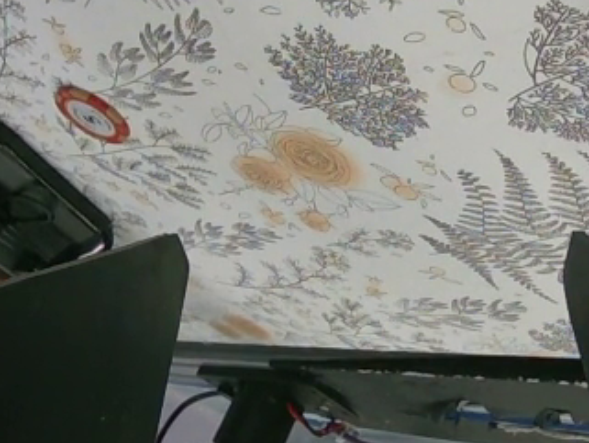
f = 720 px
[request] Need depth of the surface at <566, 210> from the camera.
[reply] Its depth is about 262 millimeters.
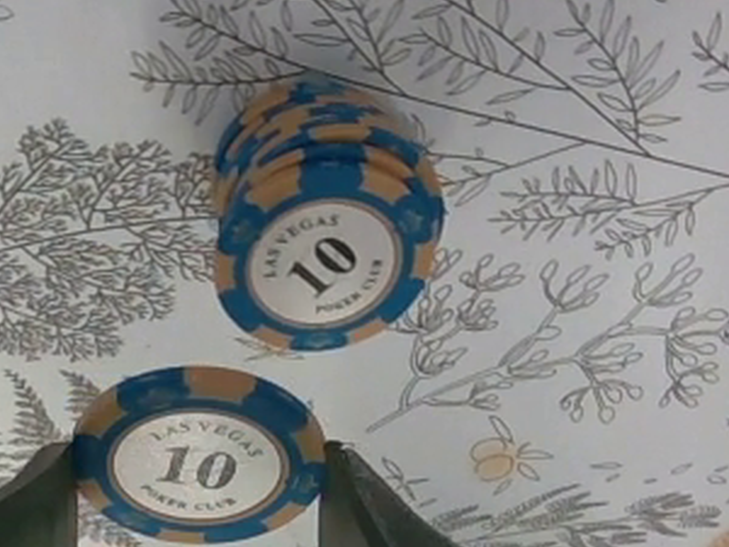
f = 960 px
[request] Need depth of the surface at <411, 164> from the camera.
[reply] Its depth is about 171 millimeters.
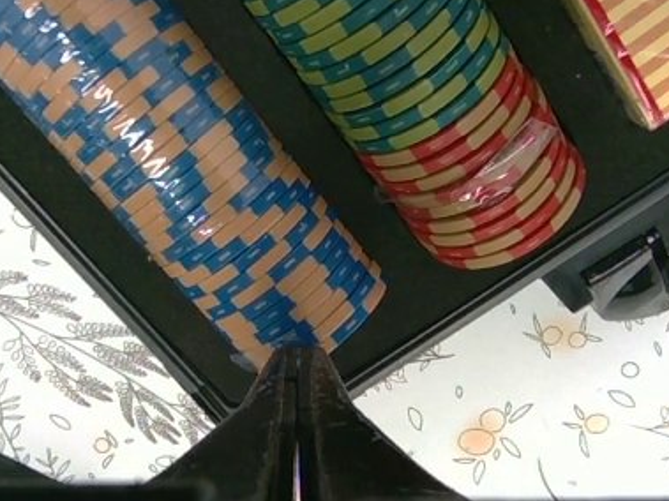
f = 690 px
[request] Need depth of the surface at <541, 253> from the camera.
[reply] Its depth is about 163 millimeters.
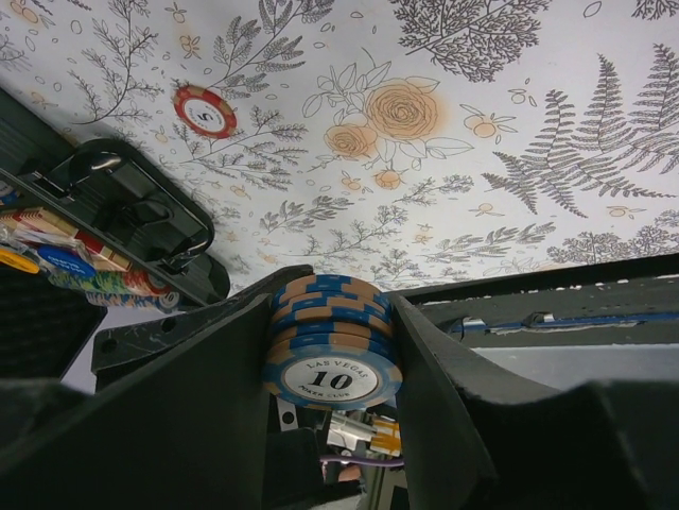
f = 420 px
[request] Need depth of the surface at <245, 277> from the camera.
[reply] Its depth is about 499 millimeters.
